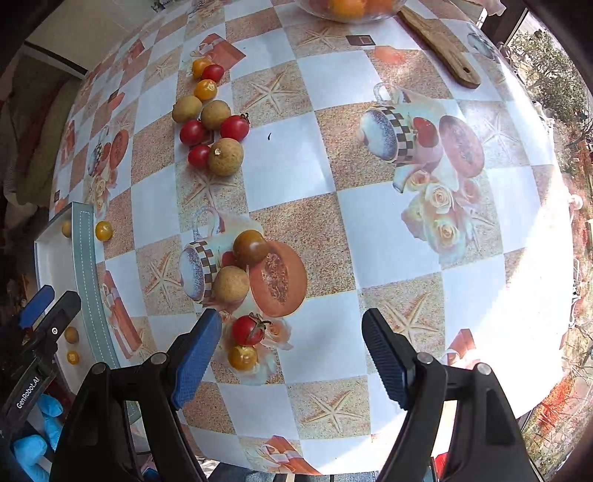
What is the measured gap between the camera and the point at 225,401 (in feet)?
0.556

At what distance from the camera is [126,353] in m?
0.196

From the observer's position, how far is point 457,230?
0.128 metres

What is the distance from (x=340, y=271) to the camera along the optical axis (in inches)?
5.80

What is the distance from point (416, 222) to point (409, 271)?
33 millimetres

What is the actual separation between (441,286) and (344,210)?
0.087 metres

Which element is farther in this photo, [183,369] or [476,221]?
[476,221]

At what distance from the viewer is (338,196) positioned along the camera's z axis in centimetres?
14.6

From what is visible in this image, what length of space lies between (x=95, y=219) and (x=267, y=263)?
23.5 centimetres

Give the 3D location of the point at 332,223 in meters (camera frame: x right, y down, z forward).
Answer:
(0.027, -0.020, 0.148)

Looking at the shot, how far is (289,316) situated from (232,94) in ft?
0.625

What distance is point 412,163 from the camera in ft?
0.439

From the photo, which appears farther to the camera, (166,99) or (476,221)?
(166,99)

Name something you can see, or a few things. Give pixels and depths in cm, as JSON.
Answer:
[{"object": "red tomato", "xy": [248, 330], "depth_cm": 14.3}, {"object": "yellow tomato", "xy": [243, 358], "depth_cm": 14.5}, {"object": "dark tomato", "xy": [251, 246], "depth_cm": 14.1}, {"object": "longan", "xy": [230, 283], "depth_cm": 14.0}]

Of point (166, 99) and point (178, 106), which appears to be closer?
point (178, 106)

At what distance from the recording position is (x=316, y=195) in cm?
14.9

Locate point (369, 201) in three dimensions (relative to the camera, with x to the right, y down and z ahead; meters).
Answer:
(0.052, -0.034, 0.142)

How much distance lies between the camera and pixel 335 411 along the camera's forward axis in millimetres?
149
